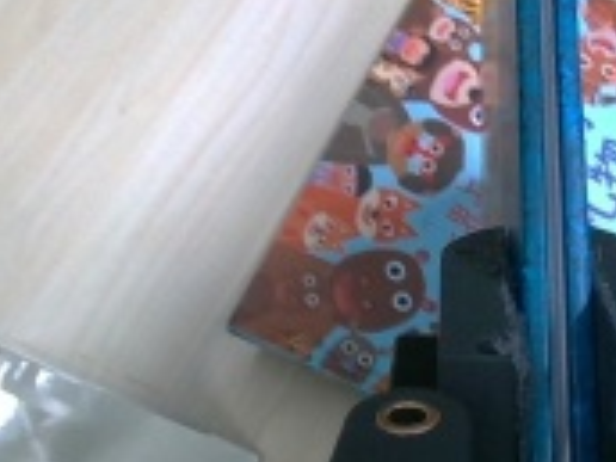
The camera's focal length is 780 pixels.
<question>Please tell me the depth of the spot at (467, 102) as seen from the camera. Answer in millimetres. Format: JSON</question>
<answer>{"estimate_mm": 413}</answer>
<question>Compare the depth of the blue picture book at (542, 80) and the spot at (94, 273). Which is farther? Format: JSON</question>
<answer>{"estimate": "spot at (94, 273)"}</answer>
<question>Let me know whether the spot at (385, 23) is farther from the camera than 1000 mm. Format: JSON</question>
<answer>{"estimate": false}</answer>
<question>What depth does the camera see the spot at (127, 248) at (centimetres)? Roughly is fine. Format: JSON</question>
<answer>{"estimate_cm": 44}</answer>
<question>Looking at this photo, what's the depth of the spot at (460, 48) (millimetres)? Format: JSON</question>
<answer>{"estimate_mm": 425}</answer>
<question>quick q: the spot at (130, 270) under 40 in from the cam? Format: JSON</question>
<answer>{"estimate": true}</answer>
